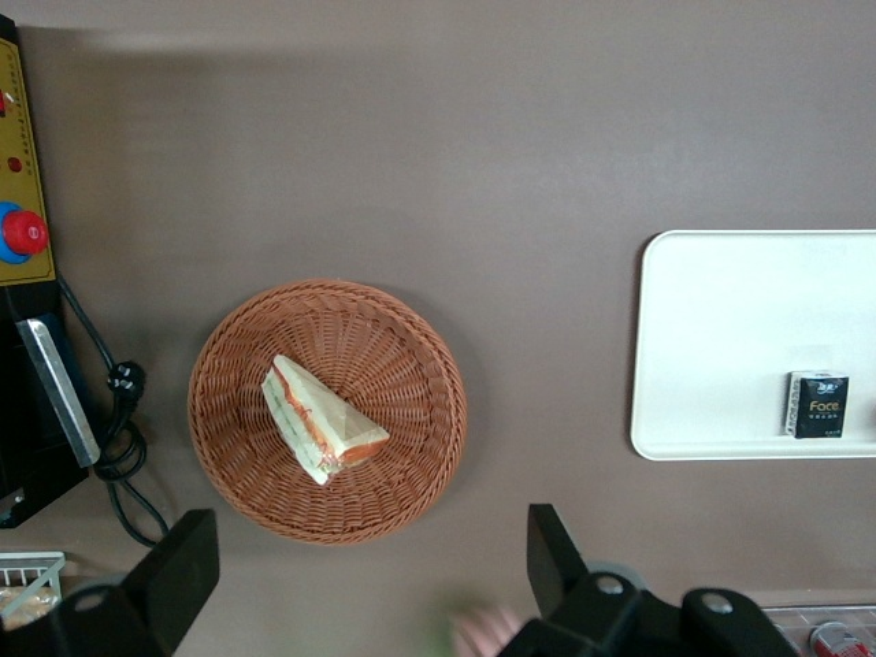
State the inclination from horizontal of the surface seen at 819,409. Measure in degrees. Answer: 3 degrees.
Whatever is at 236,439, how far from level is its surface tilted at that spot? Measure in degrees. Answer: 53 degrees.
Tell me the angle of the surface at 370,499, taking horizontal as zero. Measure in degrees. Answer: 42 degrees.
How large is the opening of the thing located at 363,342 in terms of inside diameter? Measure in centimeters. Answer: 27cm.
